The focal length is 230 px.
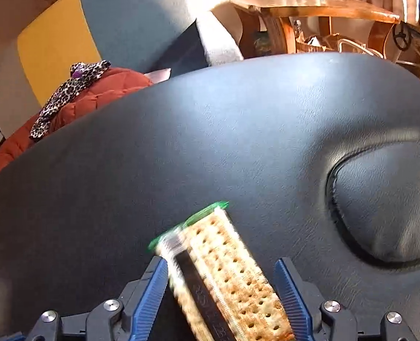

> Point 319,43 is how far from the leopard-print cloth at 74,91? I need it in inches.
32.9
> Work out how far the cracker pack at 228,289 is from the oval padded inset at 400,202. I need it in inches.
5.6
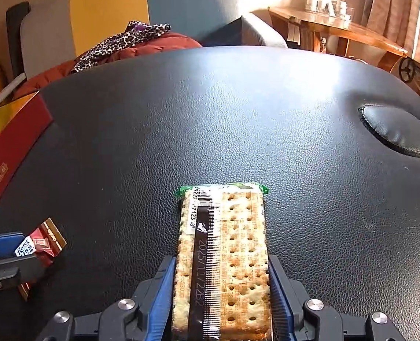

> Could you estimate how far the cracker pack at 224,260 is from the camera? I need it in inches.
4.1
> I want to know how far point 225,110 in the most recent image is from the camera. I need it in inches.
9.5
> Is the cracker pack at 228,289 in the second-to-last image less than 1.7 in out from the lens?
no
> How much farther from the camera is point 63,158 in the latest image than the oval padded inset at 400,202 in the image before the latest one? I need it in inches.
3.5
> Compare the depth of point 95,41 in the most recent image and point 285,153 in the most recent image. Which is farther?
point 95,41 in the most recent image
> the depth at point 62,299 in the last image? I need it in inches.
4.4
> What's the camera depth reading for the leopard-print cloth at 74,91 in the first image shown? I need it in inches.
20.6
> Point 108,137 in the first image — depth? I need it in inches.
10.7
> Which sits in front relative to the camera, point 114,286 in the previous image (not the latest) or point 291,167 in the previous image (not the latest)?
point 114,286 in the previous image (not the latest)
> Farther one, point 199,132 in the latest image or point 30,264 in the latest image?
point 199,132 in the latest image
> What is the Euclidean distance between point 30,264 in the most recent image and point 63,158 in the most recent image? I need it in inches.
5.6
